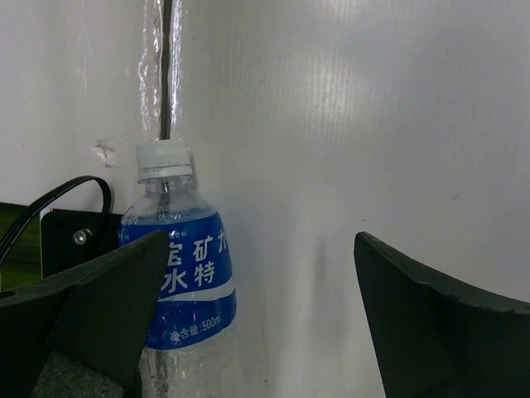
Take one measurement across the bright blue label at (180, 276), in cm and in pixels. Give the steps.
Real size ≈ 6.6 cm
Edge pixels: (169, 224), (195, 343)
Size in pixels = √((195 - 169)² + (343 - 224)²) = 122 px
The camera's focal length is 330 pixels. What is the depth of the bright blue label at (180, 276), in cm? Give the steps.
Distance = focal length · real size / size in pixels = 330 · 6.6 / 122 = 17.9 cm
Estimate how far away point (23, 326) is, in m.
0.06
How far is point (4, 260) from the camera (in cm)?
23.8
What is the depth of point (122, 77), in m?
0.21
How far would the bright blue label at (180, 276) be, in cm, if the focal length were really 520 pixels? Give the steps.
Distance = focal length · real size / size in pixels = 520 · 6.6 / 122 = 28.1 cm
